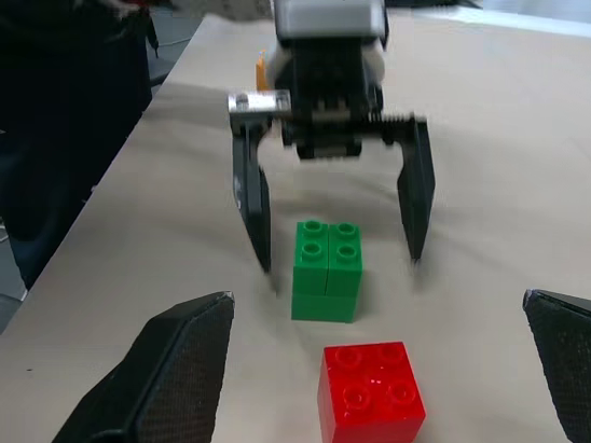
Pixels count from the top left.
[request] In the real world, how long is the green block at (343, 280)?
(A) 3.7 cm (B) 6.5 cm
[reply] A
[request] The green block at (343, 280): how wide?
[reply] 1.5 cm
